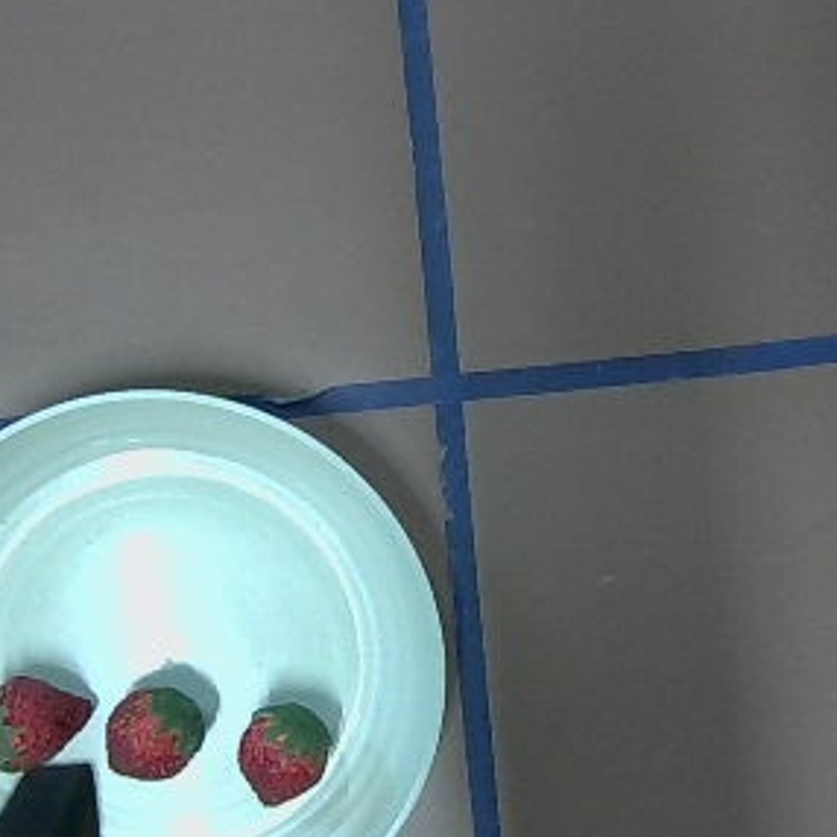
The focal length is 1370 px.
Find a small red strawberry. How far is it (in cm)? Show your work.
Position in the image: (285, 744)
Edges: (252, 782), (316, 718)
Span in pixels = sqrt((316 - 252)^2 + (782 - 718)^2) = 91 px
Actual span ≈ 3.1 cm
Distance from the camera = focal length * actual span / span in pixels = 1370 * 3.1 / 91 = 46.7 cm
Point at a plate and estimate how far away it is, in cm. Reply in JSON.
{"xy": [130, 539], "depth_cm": 47.9}
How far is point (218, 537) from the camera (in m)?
0.48
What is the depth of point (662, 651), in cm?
49.2
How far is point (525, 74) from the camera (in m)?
0.46
